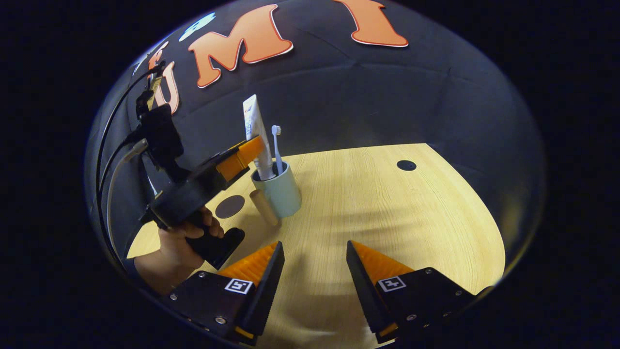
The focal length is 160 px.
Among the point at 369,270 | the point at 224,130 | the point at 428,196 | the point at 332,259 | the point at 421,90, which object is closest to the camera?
the point at 369,270

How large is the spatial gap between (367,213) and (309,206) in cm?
11.5

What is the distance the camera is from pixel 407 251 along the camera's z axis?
169mm

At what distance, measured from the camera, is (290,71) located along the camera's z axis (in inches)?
12.90

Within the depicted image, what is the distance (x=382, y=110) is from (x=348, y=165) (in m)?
0.210

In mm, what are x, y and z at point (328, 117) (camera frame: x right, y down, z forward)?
(51, -200, 417)

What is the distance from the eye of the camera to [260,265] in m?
0.100

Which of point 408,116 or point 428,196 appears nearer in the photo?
point 428,196

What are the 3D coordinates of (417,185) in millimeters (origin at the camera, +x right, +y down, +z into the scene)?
(224, 18, 271)

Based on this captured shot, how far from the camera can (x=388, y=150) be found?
41.8 centimetres

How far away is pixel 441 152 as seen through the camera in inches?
15.54

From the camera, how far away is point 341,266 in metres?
0.181

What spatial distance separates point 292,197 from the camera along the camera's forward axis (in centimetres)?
28.9

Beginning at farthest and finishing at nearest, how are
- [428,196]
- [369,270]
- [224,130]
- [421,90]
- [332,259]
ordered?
[224,130], [421,90], [428,196], [332,259], [369,270]

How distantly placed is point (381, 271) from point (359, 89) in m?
0.436

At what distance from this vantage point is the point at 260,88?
0.373 metres

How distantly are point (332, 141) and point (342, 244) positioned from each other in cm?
35.6

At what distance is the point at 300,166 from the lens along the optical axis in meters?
0.459

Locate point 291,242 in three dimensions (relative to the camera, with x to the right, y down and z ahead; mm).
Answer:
(-33, 121, 239)

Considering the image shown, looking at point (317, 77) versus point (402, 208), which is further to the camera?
point (317, 77)

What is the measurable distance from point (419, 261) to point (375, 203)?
14.9 centimetres

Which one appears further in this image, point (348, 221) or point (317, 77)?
point (317, 77)

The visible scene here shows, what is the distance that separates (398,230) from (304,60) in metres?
0.481
